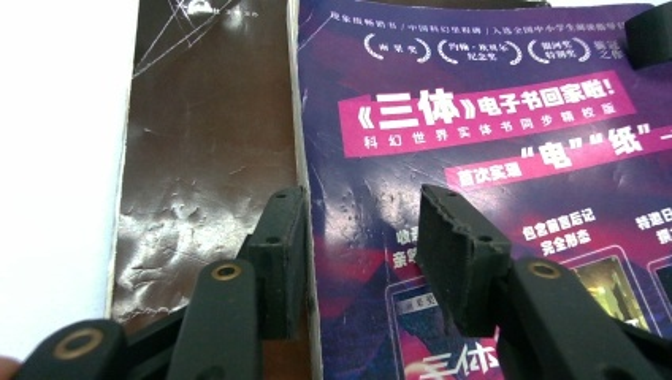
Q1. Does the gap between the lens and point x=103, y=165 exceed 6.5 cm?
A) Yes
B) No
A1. A

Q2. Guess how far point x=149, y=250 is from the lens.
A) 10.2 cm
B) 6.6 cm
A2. A

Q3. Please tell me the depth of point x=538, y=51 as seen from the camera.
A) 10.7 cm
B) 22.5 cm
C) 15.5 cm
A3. C

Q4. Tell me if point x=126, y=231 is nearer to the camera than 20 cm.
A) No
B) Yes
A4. B

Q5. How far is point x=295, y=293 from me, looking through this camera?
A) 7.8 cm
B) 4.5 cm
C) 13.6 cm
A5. A

